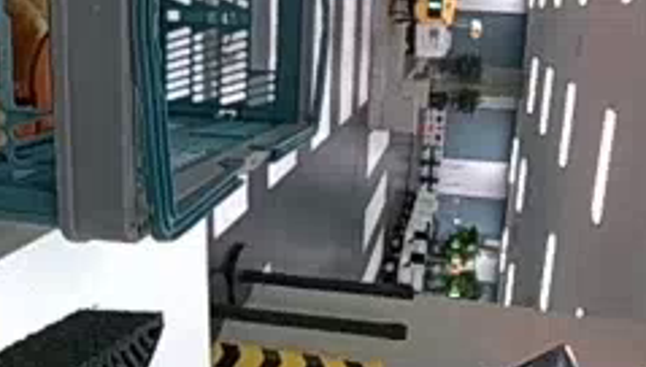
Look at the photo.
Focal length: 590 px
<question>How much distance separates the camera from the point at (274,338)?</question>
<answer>2.78m.</answer>
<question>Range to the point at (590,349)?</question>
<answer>2.73m.</answer>
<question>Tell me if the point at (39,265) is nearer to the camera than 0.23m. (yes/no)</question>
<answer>No.</answer>
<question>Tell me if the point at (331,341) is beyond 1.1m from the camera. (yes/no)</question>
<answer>Yes.</answer>
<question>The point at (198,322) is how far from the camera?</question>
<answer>0.73m.</answer>
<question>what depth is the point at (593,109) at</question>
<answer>6.75m.</answer>
